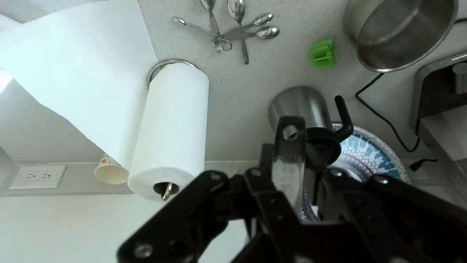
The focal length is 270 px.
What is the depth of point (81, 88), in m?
0.469
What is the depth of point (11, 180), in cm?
78.2
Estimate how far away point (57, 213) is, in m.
0.740
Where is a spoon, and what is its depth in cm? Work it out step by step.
Position in the image: (268, 32)
Edges: (228, 39), (279, 30)
Size in the image = √((279 - 228)² + (39 - 30)²) = 52 px
Real size ≈ 10.9 cm
Depth = focal length × real size / size in the image = 270 × 10.9 / 52 = 56.6 cm
